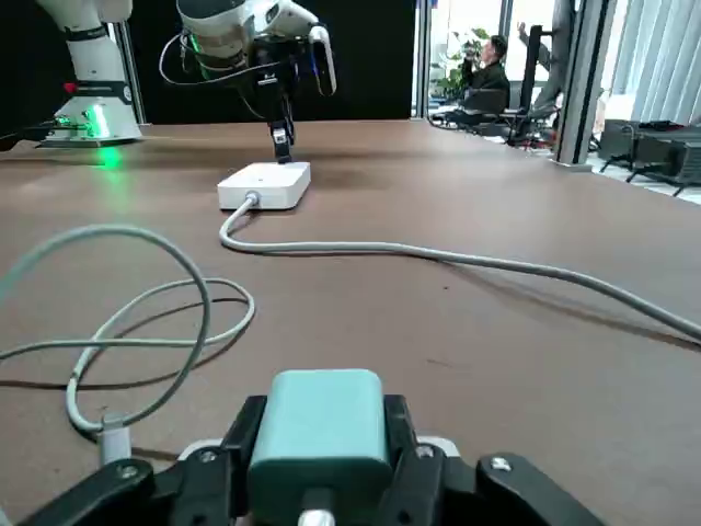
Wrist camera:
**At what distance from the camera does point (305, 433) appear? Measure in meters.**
Looks like 0.120 m.

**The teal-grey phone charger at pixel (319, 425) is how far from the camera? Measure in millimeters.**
Maybe 122 mm.

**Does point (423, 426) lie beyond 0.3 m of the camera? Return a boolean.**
False

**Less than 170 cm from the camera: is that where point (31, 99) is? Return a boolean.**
True

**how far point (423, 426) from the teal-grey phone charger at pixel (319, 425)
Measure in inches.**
Estimated: 2.6 in.

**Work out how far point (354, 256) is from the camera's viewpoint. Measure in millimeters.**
345 mm, roughly.

